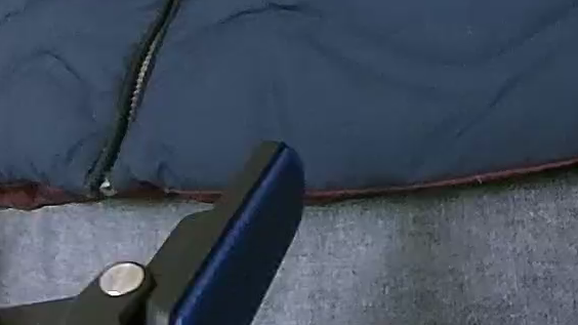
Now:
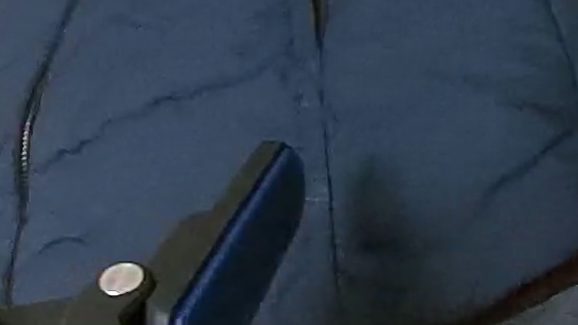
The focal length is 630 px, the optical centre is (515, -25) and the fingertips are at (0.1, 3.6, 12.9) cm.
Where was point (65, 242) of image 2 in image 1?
[264, 11]
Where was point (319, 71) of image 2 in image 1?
out of view
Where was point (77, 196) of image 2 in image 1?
out of view
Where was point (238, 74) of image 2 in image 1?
out of view
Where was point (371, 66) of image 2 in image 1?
out of view
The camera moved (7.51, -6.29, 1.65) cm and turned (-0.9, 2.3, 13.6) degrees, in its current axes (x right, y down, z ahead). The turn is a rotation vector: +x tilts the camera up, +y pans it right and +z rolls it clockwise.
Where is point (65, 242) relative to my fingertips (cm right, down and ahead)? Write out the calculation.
Match in image 1: (264, 11)
Lens distortion: too large to triangulate
Depth by eye ≈ 16.5 cm
Right of the camera ≈ -15.9 cm
Down from the camera ≈ 9.4 cm
Offset = (right, down, depth) - fingertips = (-15.9, 9.4, 16.5) - (0.1, 3.6, 12.9) = (-16.0, 5.8, 3.6) cm
Is that point where the fingertips would close? no
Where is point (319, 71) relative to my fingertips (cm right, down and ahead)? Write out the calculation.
Match in image 1: out of view, so can't triangulate
Depth by eye ≈ 16.1 cm
Right of the camera ≈ -5.2 cm
Down from the camera ≈ 2.6 cm
Offset = (right, down, depth) - fingertips = (-5.2, 2.6, 16.1) - (0.1, 3.6, 12.9) = (-5.3, -1.0, 3.2) cm
Is that point where the fingertips would close? no
